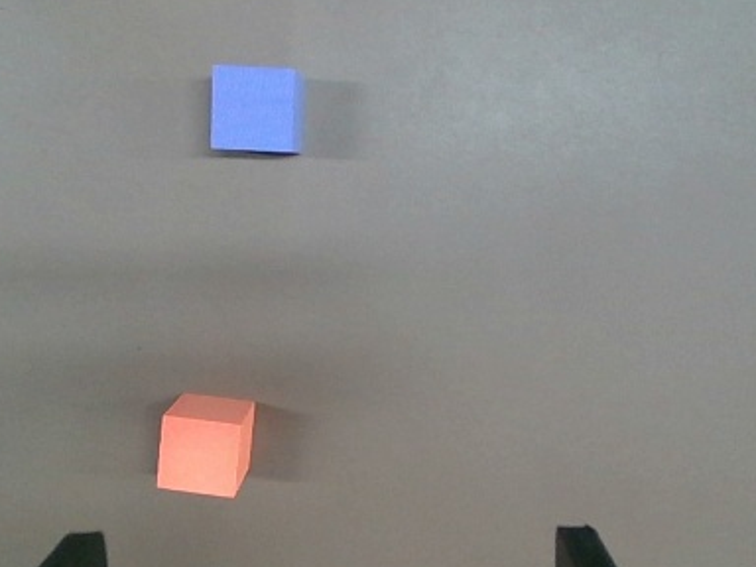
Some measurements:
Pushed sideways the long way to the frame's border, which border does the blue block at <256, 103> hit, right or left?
right
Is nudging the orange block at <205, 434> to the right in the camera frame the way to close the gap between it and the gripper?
yes
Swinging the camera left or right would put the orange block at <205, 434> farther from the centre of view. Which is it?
right
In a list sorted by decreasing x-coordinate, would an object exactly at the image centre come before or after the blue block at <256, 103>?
before
